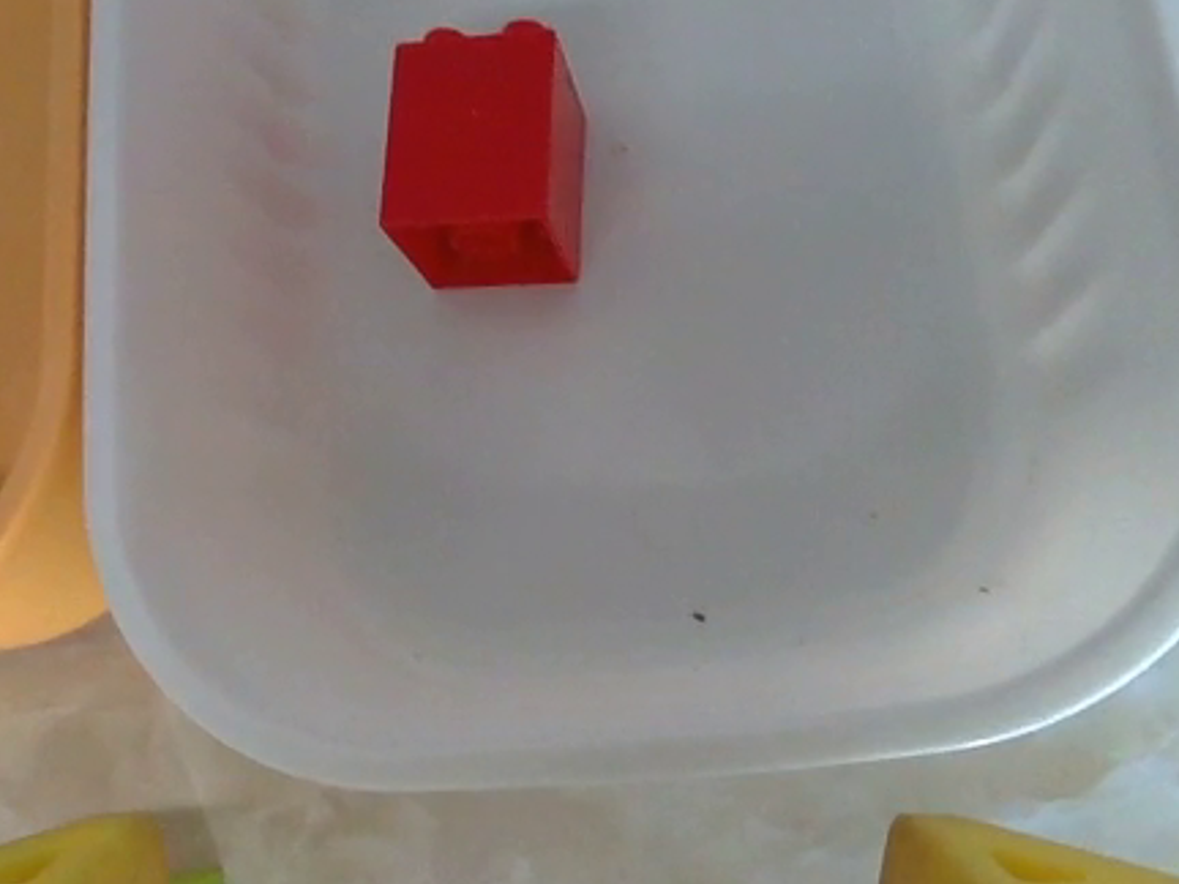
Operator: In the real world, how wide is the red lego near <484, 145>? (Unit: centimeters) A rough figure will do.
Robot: I'd put it at 4 centimeters.
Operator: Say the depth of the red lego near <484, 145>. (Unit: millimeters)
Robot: Its depth is about 196 millimeters.
